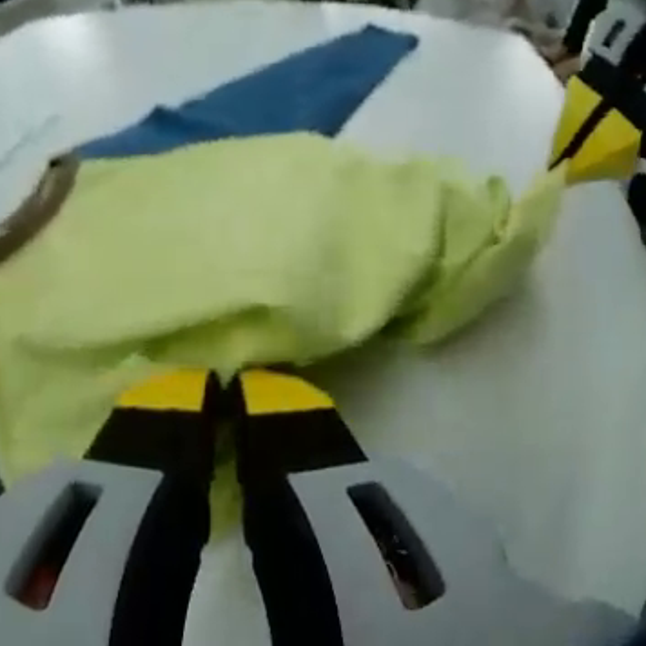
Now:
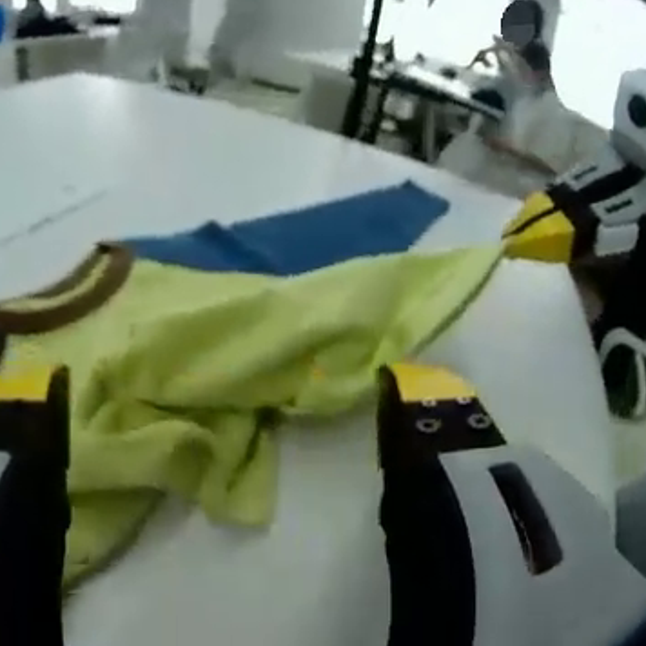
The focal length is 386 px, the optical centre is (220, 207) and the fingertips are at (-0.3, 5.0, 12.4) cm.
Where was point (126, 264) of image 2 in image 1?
[72, 170]
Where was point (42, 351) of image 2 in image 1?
[8, 281]
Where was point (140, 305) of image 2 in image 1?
[89, 207]
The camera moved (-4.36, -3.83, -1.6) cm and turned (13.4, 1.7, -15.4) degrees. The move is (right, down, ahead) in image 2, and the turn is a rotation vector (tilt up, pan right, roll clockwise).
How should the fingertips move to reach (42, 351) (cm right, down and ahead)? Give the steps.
Same point in image 1: (8, 281)
Lens distortion: too large to triangulate
Estimated depth ≈ 21.3 cm
Right of the camera ≈ -11.2 cm
Down from the camera ≈ 9.1 cm
Offset = (right, down, depth) - fingertips = (-11.2, 9.1, 21.3) - (-0.3, 5.0, 12.4) = (-10.9, 4.1, 8.9) cm
Between the fingers? no
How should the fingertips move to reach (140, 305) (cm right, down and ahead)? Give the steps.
Same point in image 1: (89, 207)
Lens distortion: small
With the camera's turn undone = (89, 207) rotated by (-13.4, -1.7, 15.4) degrees = (66, 260)
Parallax in x = 66 - 140 = -74 px
Pixels from centre = 66 - 220 = -154 px
Depth = (focal length · move right - pixels from centre · move ahead) / parallax = (386 · (-4.36) - (-154) · (-1.6)) / (-74) = (-1682.96 - 246.4) / (-74) = -1929.36 / (-74) = 26.1 cm
Right of the camera ≈ -5.6 cm
Down from the camera ≈ 6.9 cm
Offset = (right, down, depth) - fingertips = (-5.6, 6.9, 26.1) - (-0.3, 5.0, 12.4) = (-5.3, 1.9, 13.7) cm
Between the fingers? no
